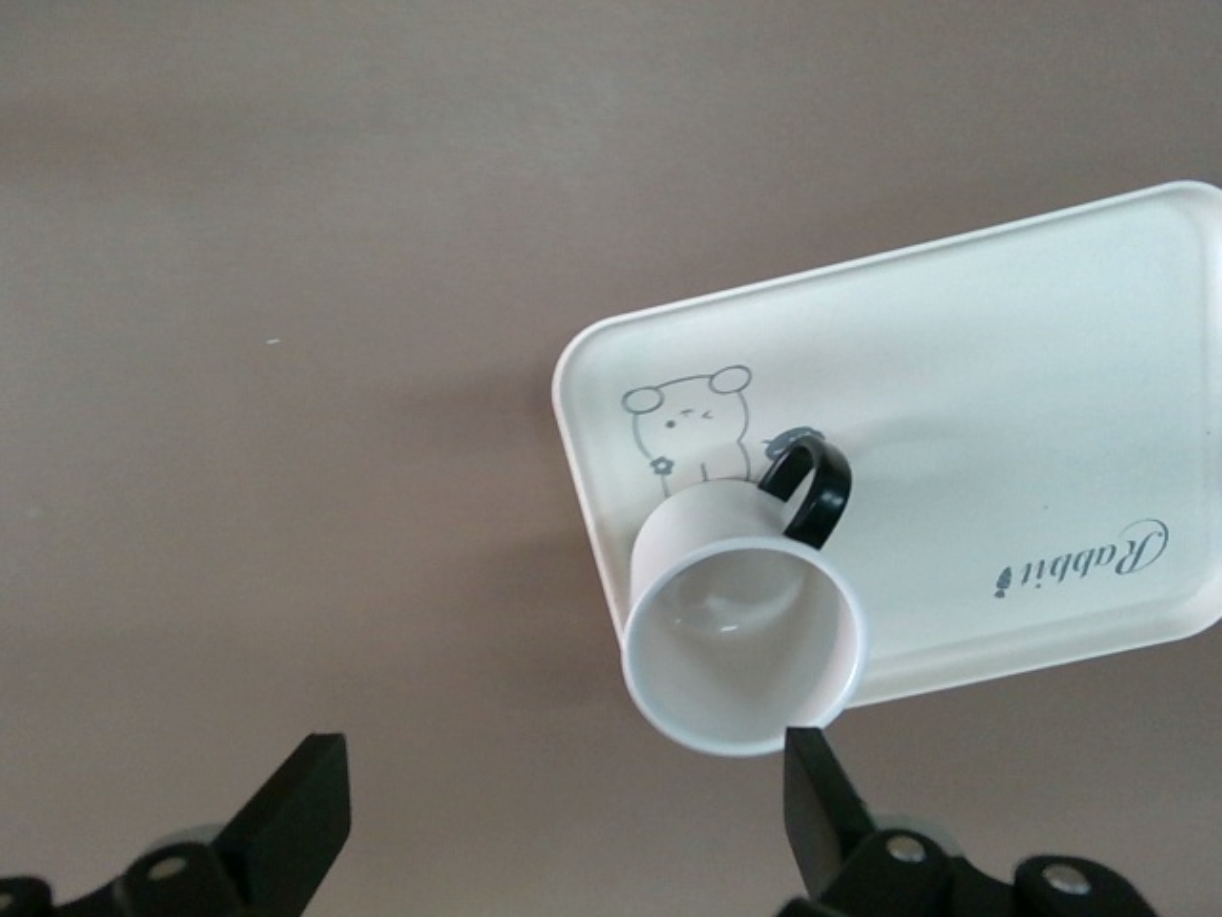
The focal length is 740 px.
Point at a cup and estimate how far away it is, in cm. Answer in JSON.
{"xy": [745, 635], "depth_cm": 36.9}
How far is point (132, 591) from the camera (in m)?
0.37
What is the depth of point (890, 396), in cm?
34.0
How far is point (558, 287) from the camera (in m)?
0.33
